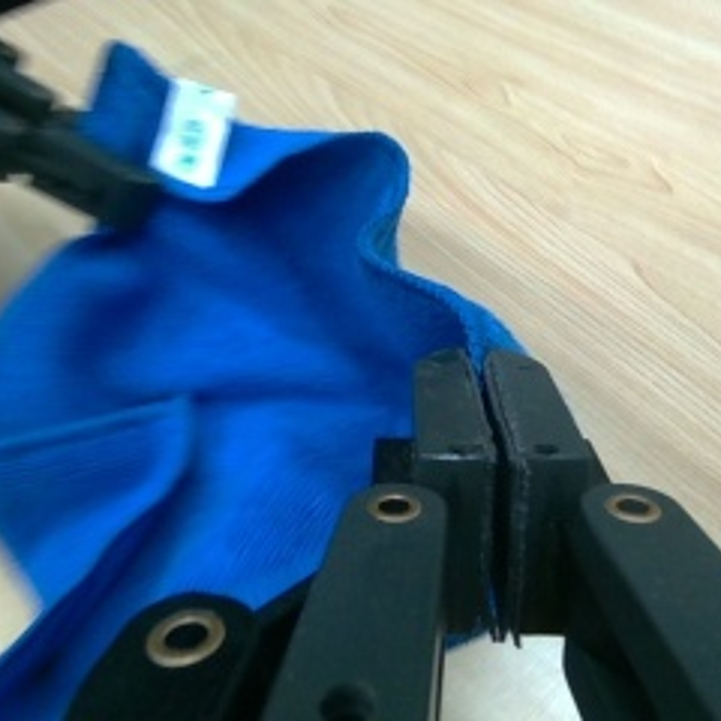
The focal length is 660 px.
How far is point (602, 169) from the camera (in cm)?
30.8
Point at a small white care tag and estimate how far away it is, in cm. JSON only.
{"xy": [199, 112], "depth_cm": 22.0}
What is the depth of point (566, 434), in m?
0.082
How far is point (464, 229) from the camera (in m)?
0.289
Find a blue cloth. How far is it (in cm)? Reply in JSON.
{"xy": [175, 392], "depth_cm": 23.1}
